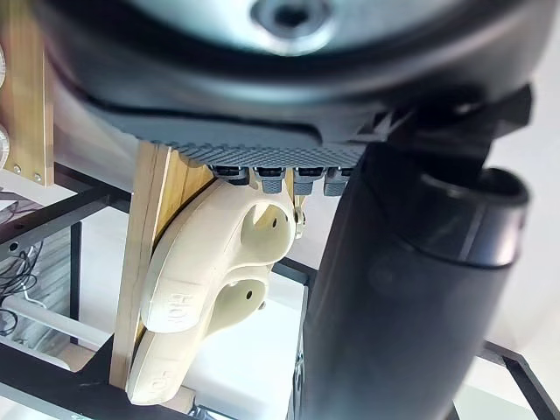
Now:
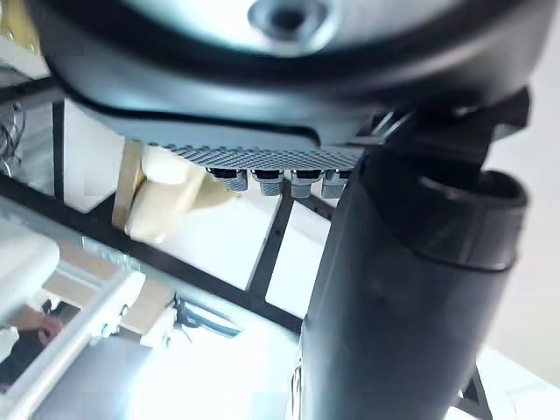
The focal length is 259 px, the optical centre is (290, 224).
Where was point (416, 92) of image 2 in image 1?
on the gripper
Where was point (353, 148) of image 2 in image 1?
on the gripper
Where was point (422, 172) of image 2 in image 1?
on the gripper
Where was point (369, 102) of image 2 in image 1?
on the gripper
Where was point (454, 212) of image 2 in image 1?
on the gripper
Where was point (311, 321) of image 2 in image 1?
on the gripper
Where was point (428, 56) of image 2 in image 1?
on the gripper
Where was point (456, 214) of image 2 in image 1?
on the gripper
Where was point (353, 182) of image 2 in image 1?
on the gripper
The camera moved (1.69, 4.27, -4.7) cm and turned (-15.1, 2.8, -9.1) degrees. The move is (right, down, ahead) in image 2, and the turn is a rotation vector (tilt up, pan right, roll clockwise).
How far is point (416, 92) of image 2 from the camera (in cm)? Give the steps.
Match in image 1: it moves with the camera, so can't triangulate
Estimated depth ≈ 4.5 cm
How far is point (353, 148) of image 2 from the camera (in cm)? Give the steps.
Match in image 1: it moves with the camera, so can't triangulate
Estimated depth ≈ 6.4 cm
